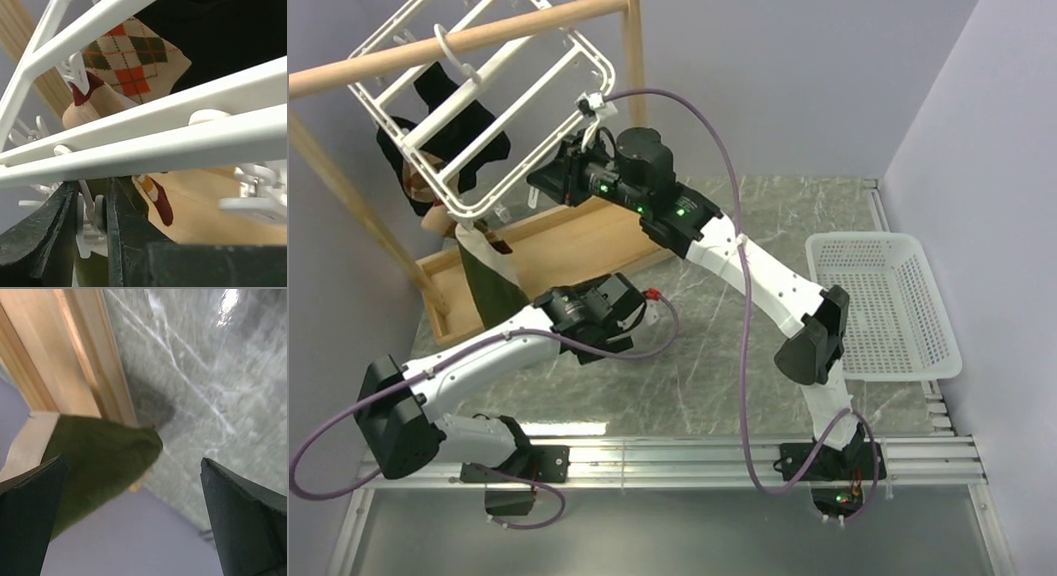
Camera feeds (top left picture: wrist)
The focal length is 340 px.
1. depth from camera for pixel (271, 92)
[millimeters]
approx. 94 millimeters
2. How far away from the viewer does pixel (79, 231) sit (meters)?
approx. 0.137 meters
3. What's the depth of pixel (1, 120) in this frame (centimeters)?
approx. 22.0 centimeters
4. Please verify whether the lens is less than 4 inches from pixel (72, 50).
no
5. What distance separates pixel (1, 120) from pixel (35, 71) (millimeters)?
approx. 41 millimeters
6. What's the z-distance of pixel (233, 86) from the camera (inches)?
approx. 3.9 inches
